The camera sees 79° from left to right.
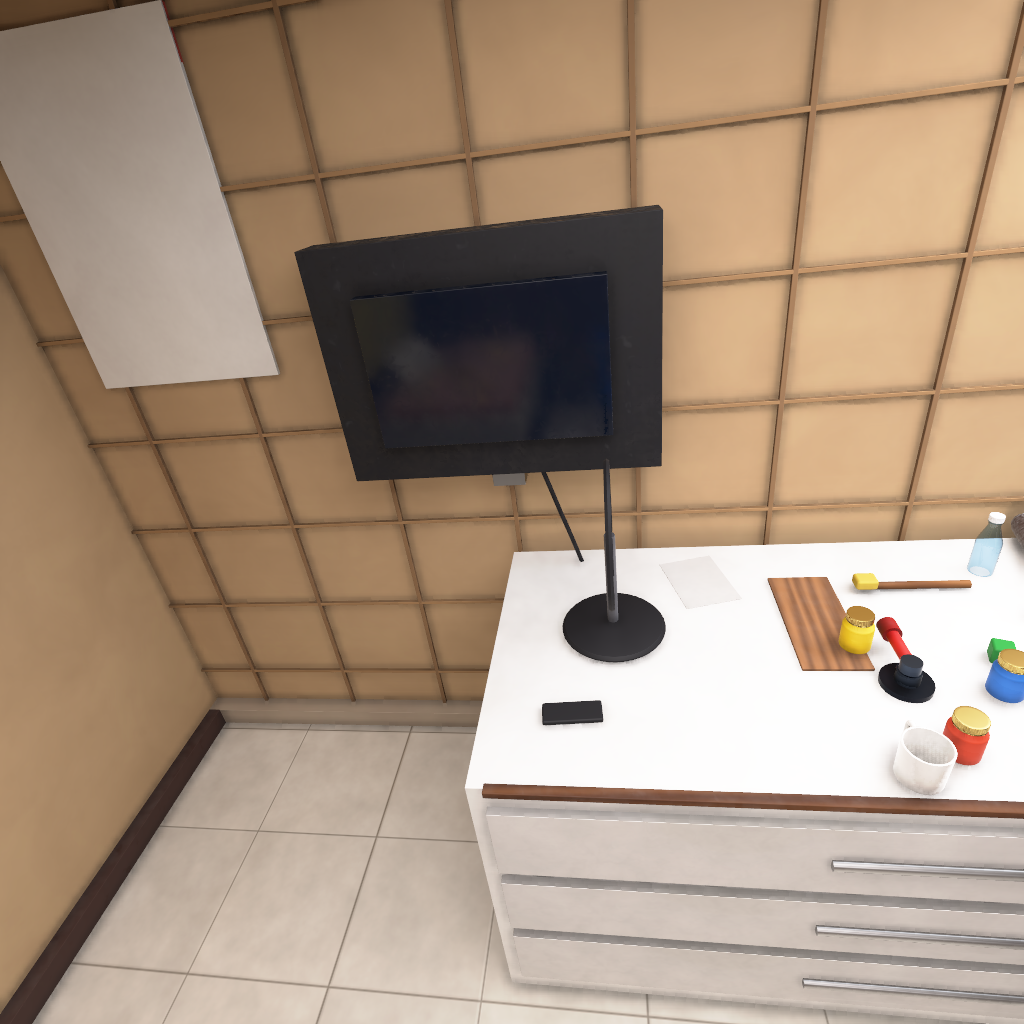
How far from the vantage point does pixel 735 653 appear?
154.0 centimetres

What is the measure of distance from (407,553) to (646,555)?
82.6 centimetres

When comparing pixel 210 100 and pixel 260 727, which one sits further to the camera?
pixel 260 727

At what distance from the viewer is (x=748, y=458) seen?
6.085 ft

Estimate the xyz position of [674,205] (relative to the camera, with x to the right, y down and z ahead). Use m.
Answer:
(0.405, -0.764, 1.536)

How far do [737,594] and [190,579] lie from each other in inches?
78.34

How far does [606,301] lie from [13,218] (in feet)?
5.52

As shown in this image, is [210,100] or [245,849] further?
[245,849]

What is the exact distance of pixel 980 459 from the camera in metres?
1.77

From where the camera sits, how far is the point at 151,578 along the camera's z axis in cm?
237.0

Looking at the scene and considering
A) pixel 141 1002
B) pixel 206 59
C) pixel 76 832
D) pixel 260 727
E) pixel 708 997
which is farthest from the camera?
pixel 260 727

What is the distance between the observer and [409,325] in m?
1.56

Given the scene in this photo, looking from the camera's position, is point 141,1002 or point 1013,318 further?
point 141,1002

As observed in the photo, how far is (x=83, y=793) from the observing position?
2.04 metres

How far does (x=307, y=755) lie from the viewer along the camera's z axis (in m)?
2.50

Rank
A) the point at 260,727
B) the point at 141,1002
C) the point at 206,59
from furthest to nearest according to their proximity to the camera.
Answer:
the point at 260,727 → the point at 141,1002 → the point at 206,59

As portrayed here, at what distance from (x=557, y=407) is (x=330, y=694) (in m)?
1.71

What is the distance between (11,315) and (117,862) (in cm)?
181.0

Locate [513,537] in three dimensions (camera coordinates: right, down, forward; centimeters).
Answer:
(0.5, 8.7, 210.4)

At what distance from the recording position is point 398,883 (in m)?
2.01

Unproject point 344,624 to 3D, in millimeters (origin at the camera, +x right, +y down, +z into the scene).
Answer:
(-655, 440, 2410)

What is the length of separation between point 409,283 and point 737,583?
1216mm

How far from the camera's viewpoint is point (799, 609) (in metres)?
1.64
